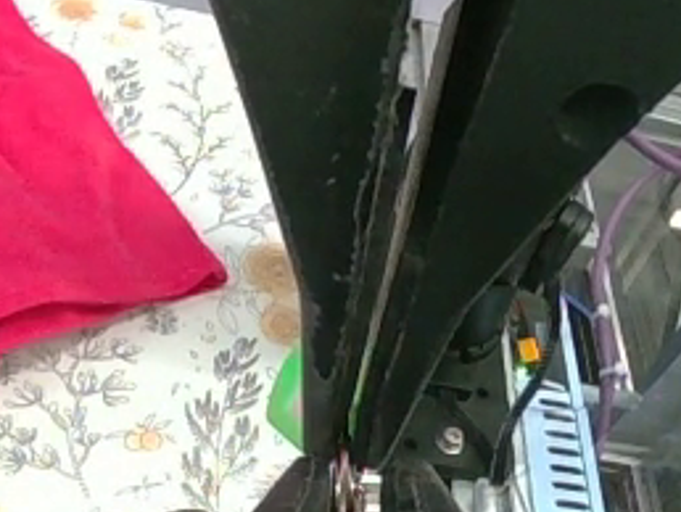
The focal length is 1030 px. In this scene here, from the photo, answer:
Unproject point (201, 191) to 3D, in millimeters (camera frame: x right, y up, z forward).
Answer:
(-81, 37, 609)

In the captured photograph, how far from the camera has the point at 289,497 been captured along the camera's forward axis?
0.121 metres

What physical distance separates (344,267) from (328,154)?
1.8 centimetres

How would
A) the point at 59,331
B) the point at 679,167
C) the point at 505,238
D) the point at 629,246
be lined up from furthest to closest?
the point at 679,167, the point at 629,246, the point at 59,331, the point at 505,238

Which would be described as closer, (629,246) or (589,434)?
(589,434)

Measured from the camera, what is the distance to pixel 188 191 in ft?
1.988

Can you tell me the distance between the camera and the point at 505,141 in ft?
0.320

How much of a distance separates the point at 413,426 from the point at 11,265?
0.210 m

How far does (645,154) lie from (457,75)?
69.5cm

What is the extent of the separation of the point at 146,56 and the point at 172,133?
7.7cm

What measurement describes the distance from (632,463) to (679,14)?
0.496m

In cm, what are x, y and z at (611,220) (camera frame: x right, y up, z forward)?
(17.9, 2.3, 67.8)

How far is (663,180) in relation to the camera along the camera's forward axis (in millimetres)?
735

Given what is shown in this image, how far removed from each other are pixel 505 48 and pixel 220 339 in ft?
1.499

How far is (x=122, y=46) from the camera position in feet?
2.267

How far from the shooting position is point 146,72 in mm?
677

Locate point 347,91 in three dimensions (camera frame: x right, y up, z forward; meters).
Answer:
(0.001, 0.015, 0.096)

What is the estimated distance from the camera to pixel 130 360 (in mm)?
509

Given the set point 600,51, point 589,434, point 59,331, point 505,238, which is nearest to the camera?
point 600,51

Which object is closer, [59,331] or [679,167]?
[59,331]

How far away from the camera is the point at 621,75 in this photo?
0.286 feet

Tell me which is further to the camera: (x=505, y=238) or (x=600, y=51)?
(x=505, y=238)

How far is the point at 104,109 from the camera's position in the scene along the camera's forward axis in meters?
0.640
